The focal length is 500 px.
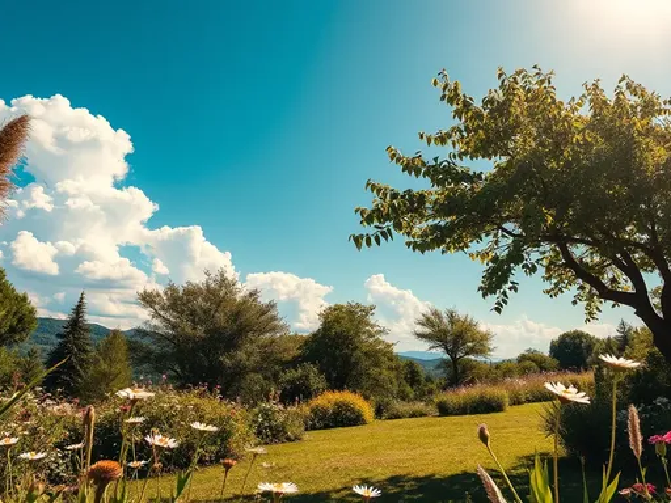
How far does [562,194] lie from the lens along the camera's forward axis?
7.81m

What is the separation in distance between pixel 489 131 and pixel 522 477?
559 centimetres

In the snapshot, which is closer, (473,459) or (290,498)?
(290,498)

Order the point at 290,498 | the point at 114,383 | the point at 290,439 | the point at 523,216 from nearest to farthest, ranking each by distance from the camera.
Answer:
the point at 290,498
the point at 523,216
the point at 290,439
the point at 114,383

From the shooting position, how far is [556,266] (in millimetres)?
10608

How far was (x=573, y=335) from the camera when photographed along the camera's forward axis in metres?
62.3

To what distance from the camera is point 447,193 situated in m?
8.19

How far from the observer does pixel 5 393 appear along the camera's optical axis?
8.46 meters

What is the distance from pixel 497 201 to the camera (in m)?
7.78

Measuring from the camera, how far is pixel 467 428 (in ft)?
40.8

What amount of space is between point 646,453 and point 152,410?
8012 millimetres

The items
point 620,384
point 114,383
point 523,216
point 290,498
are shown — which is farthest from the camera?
point 114,383

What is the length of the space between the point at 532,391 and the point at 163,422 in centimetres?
1638

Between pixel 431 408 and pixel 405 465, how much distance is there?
37.1 feet

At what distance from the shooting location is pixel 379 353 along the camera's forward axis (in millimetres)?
27544

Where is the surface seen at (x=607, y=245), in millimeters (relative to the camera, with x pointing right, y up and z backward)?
(4466, 96, -7995)

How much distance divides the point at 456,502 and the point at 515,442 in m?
5.20

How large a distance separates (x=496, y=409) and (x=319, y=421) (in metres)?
6.16

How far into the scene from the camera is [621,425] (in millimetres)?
6974

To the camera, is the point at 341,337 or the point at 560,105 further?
the point at 341,337

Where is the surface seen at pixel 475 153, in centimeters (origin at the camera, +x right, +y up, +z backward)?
(258, 180, -909)

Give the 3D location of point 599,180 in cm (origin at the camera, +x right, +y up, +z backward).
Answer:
(408, 110, -752)
